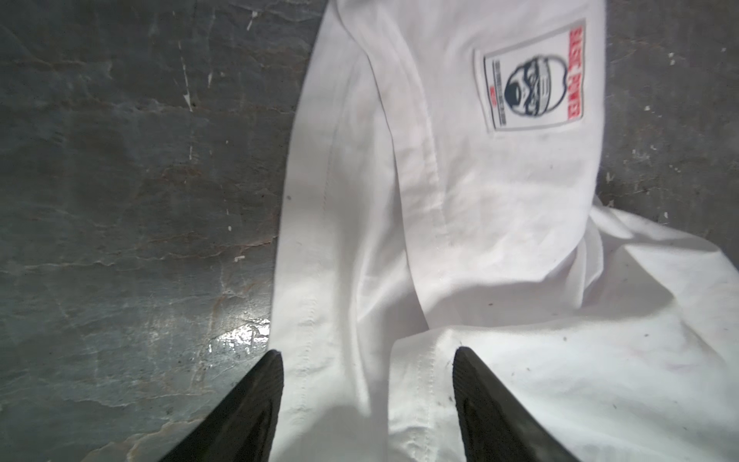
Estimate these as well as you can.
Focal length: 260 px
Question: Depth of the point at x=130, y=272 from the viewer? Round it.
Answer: The depth is 4 in.

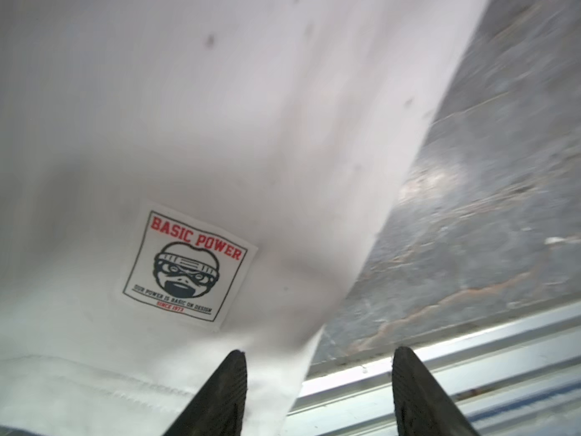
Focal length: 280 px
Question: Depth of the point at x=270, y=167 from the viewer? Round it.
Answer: The depth is 4 in.

